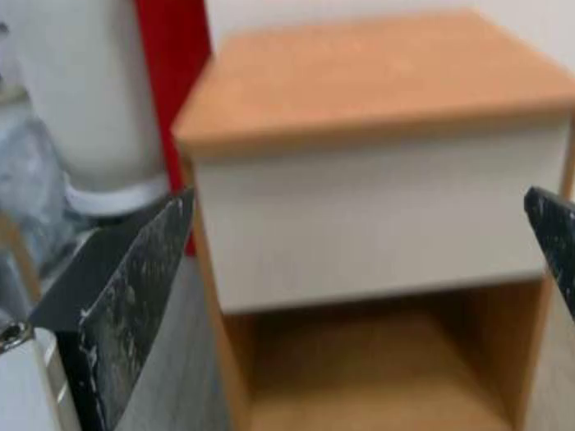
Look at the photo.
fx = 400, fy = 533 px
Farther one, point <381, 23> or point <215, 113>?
Point <381, 23>

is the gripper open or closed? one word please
open

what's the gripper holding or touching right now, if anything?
nothing at the moment

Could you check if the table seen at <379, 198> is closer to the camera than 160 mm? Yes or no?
No

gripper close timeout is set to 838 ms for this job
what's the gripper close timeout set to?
838 ms

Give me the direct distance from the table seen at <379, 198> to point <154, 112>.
771 mm

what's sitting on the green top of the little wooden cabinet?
the cabinet's top is actually light brown, not green, and nothing is sitting on it.

